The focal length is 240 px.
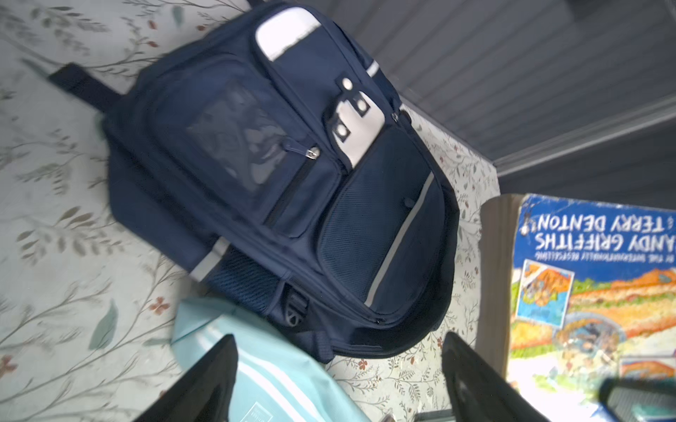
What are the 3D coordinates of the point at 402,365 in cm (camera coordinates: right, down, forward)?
(9.7, 22.0, 35.9)

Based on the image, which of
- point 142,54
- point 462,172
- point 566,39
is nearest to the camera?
point 142,54

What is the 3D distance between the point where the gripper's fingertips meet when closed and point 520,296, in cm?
16.0

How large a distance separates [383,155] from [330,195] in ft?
0.360

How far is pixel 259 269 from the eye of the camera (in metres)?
0.230

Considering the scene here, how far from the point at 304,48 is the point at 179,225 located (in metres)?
0.240

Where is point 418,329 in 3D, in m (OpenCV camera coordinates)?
(0.105, 0.146, 0.312)

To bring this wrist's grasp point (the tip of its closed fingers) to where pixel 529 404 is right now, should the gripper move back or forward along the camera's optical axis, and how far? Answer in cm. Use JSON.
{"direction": "back", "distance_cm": 3.4}

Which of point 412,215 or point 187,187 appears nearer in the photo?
point 187,187

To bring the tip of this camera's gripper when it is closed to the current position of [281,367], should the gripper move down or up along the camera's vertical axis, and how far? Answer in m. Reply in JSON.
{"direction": "down", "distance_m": 0.077}

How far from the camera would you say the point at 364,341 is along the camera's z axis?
0.923 feet

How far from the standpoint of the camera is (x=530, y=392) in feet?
0.570

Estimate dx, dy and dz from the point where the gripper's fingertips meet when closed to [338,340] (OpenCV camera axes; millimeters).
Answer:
(1, 86, 172)

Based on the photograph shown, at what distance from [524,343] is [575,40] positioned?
54.8cm

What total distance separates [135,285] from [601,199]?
932 mm

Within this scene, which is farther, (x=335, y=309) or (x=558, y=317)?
(x=335, y=309)

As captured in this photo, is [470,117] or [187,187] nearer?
[187,187]

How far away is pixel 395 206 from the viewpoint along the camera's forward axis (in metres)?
0.331

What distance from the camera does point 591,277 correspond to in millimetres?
174

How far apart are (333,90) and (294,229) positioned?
7.40 inches

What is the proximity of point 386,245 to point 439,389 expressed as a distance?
271 mm

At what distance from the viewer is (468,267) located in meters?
0.533

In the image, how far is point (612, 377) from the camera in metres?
0.171

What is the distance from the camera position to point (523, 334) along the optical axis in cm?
17.6

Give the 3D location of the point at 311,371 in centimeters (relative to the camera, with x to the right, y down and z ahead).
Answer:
(-2.4, 13.4, 21.2)

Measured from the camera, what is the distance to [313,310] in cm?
26.2

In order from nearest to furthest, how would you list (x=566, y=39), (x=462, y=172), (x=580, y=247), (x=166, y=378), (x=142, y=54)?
(x=580, y=247), (x=166, y=378), (x=142, y=54), (x=566, y=39), (x=462, y=172)
